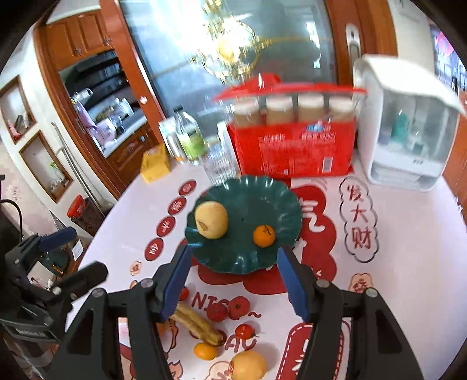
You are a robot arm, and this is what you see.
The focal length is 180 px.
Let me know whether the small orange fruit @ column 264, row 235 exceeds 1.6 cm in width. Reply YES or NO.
YES
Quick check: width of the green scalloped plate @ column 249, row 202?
23.3 cm
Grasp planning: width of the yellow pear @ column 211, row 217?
6.0 cm
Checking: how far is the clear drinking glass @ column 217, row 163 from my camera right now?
46.5 cm
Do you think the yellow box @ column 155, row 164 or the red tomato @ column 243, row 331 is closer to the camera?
the red tomato
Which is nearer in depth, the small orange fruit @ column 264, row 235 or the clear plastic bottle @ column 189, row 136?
the small orange fruit
